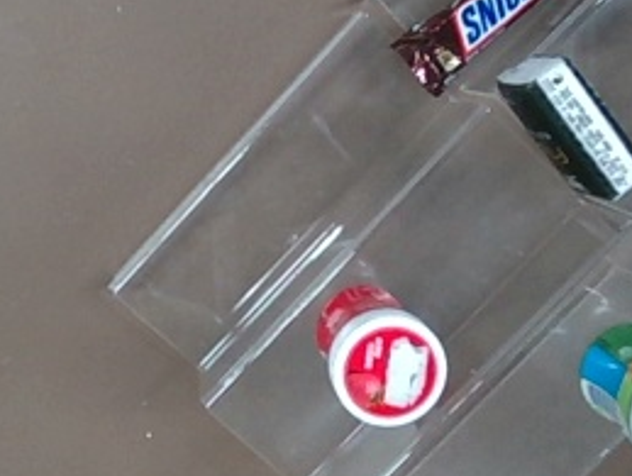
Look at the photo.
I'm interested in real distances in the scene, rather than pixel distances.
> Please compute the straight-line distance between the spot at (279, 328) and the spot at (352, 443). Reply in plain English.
Around 3.2 inches, point to point.
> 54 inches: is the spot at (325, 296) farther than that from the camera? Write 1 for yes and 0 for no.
0
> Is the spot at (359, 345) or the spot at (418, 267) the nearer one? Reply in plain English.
The spot at (359, 345) is closer to the camera.
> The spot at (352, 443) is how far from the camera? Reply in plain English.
22.7 inches.
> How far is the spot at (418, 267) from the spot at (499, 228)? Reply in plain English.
The distance is about 2.2 inches.
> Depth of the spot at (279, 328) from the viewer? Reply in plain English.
Close to 22.5 inches.
